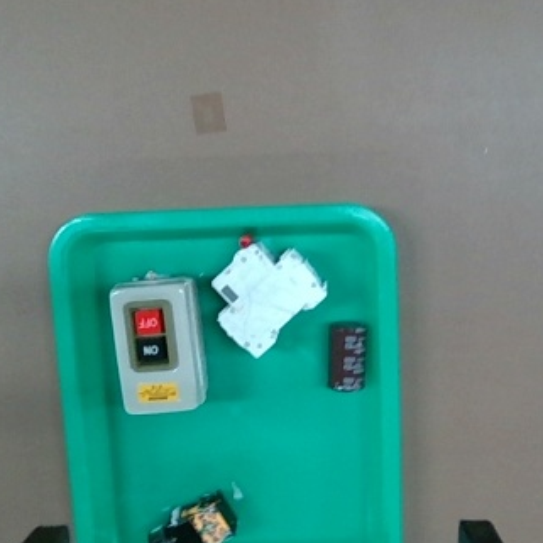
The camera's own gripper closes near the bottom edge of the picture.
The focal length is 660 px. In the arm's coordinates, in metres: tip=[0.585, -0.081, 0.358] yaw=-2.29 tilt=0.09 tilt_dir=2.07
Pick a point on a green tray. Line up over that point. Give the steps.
Green tray: at (310, 457)
Spot straight below the gripper: (308, 297)
Gap right in the picture ≈ -0.004 m
Gap up in the picture ≈ -0.141 m
Picture right, in the arm's axes = (cos(yaw), sin(yaw)) = (cos(-2.29), sin(-2.29)) = (-0.659, -0.752)
Picture up, in the arm's axes = (-sin(yaw), cos(yaw)) = (0.752, -0.659)
Move = gap right * picture right + gap up * picture up = -0.004 * (-0.659, -0.752) + (-0.141) * (0.752, -0.659) = (-0.103, 0.096) m
Target = tip + move = (0.585, -0.081) + (-0.103, 0.096) = (0.482, 0.015) m
Distance to move = sqrt((-0.103)^2 + 0.096^2) = 0.141 m
Lined up before moving (within 0.02 m)? 0.141 >= 0.02, so no
